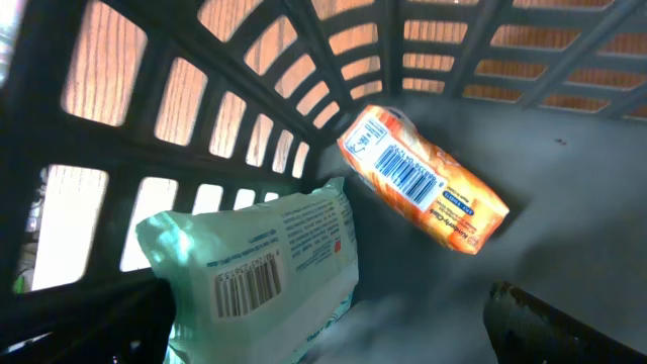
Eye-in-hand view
Q: How much should the hand move in the plane normal to the approach direction to point right at the barcoded blue packet @ (257, 263)?
A. left 2.1 cm; up 0.3 cm B. right 2.1 cm; up 0.3 cm
A: A
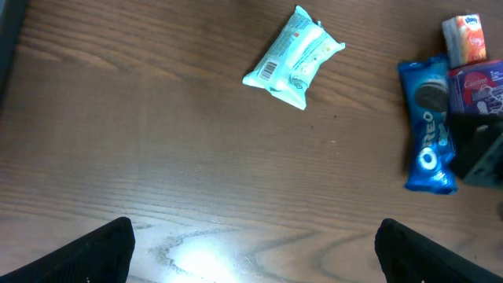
Q: How much should the hand move in the plane normal to the approach direction to point right at the barcode (cm)?
A: right 1.5 cm; up 1.0 cm
